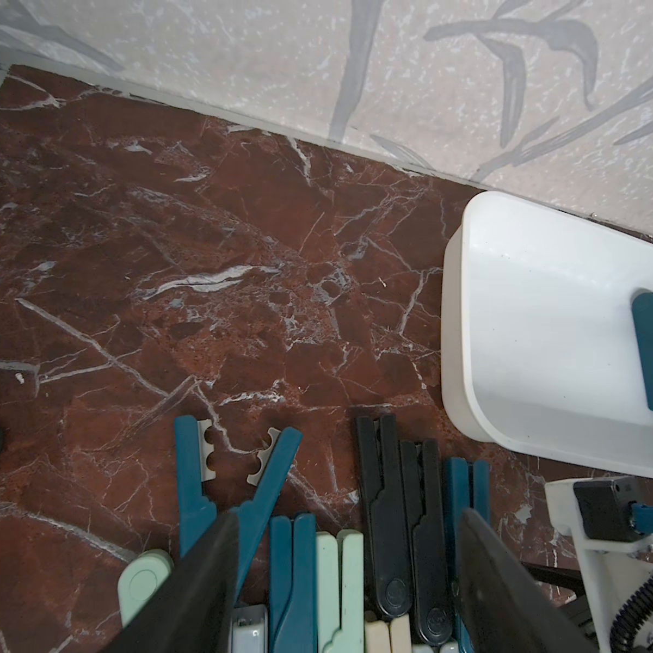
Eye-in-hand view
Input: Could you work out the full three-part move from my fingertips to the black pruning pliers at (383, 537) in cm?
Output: 2.9 cm to the right, 18.5 cm down, 12.6 cm forward
